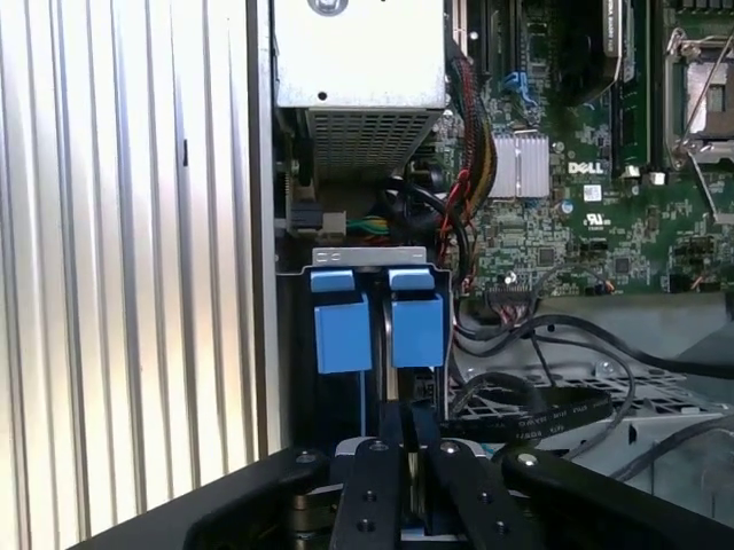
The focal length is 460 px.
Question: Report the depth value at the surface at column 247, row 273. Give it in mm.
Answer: 331

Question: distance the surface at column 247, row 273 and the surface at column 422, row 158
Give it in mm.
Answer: 148

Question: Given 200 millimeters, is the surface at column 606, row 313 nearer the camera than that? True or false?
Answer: false

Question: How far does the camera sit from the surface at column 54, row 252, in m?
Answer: 0.312

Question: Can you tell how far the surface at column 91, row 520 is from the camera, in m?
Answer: 0.315

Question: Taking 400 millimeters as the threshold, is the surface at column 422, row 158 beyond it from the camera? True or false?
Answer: false

